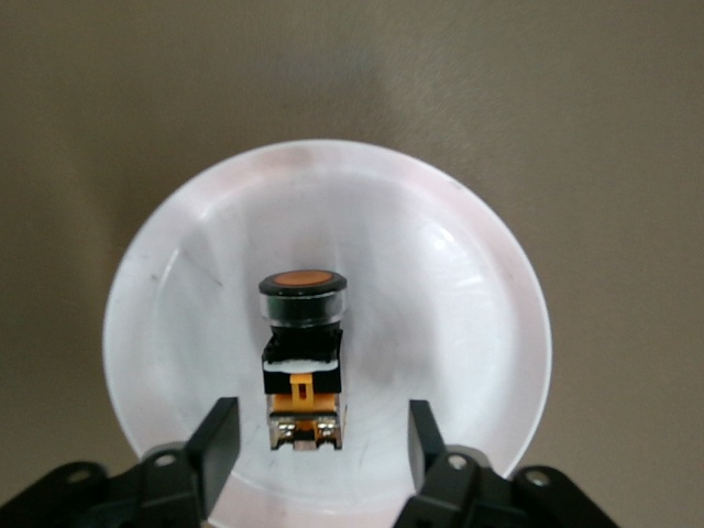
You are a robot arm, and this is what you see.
What is the lateral distance, with direction, from the gripper tips to the white plate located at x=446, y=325?

5.1 cm to the right.

Measure how far the white plate sits above or below the gripper's centerline in the wrist view.

3.1 cm up.

What forward advance puts the fingertips level with the white plate?

2.6 cm.

